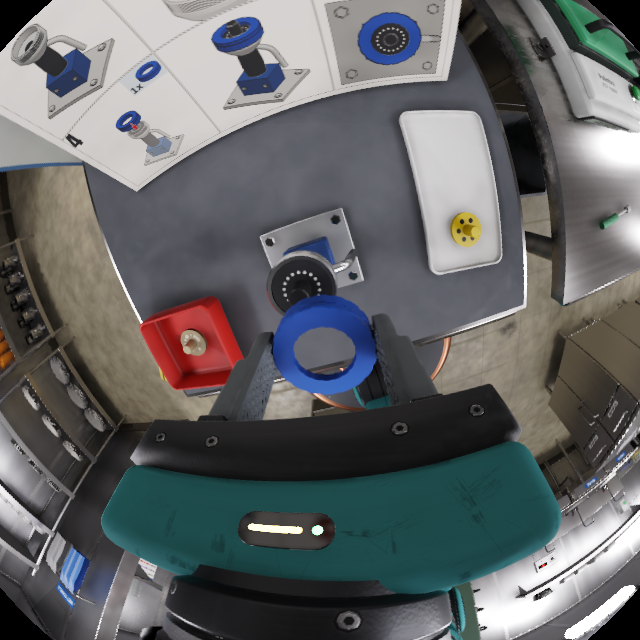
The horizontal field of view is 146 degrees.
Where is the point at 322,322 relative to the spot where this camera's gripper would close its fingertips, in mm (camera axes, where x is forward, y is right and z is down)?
(-22, -1, -9)

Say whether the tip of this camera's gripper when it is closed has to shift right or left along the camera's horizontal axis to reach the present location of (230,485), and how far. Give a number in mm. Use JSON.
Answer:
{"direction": "left", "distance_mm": 23}

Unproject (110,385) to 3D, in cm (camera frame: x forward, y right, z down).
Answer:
(161.3, -183.7, 57.4)

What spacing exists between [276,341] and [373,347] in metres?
0.053

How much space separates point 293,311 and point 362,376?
5.5 cm

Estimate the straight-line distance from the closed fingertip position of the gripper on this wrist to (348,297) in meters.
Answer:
0.163

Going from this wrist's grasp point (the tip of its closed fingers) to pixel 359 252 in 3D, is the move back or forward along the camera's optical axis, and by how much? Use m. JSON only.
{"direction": "forward", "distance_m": 0.131}

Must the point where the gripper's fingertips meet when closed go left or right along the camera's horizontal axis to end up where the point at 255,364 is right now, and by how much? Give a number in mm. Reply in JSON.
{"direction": "left", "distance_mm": 34}

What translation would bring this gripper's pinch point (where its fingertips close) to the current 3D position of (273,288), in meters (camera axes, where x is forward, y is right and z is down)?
(0.024, -0.036, -0.033)

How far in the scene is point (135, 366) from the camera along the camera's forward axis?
4.868 ft

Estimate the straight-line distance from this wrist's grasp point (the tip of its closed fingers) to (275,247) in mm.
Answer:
166

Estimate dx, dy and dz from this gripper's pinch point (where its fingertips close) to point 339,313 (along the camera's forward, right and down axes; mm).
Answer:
(-25, 7, -14)

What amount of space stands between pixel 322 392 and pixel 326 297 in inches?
2.30

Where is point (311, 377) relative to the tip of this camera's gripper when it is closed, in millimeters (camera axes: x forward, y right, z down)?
(-6, -8, 23)

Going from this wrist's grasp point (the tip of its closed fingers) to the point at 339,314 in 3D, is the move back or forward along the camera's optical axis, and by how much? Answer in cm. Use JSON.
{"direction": "back", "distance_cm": 2.5}

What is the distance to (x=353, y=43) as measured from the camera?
0.427 ft

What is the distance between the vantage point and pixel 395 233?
271 mm

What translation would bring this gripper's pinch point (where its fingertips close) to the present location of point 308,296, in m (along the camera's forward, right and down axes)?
(0.005, -0.010, -0.026)

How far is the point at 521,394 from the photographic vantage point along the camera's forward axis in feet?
4.877

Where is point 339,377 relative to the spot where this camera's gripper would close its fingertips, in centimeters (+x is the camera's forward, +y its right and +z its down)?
(-0.7, 0.9, 2.3)
